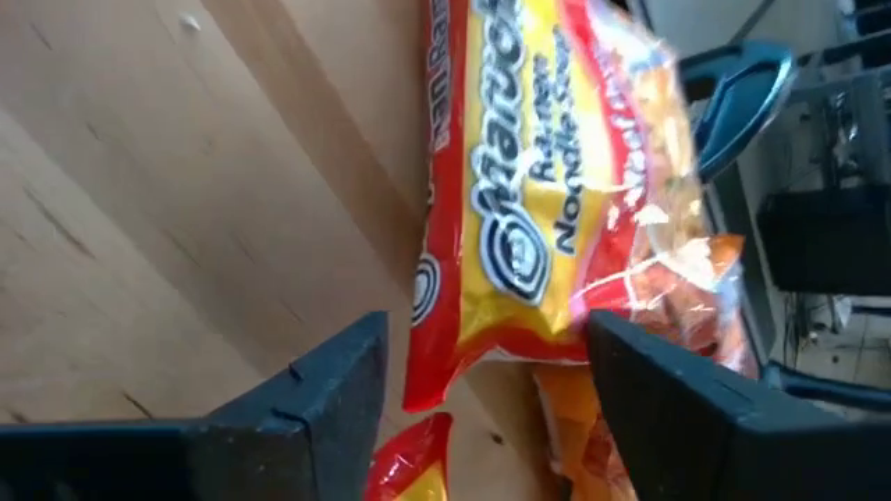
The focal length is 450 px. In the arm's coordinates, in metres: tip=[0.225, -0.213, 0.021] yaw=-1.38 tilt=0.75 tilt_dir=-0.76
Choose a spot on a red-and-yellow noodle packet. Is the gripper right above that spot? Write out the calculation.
Red-and-yellow noodle packet: pixel (558, 221)
Going straight down, the gripper lands at: (498, 328)
Error right in the image ~ 0.012 m
Error up in the image ~ 0.026 m
Image right, in the arm's axes = (cos(yaw), sin(yaw)) = (cos(-1.38), sin(-1.38)) = (0.190, -0.982)
Image up, in the arm's axes = (-sin(yaw), cos(yaw)) = (0.982, 0.190)
Move = error right * image right + error up * image up = 0.012 * (0.190, -0.982) + 0.026 * (0.982, 0.190) = (0.028, -0.007) m
New position = tip + move = (0.225, -0.213) + (0.028, -0.007) = (0.253, -0.220) m
Length of the move = sqrt(0.028**2 + (-0.007)**2) = 0.029 m
Lined up (within 0.02 m)? 0.029 >= 0.02, so no
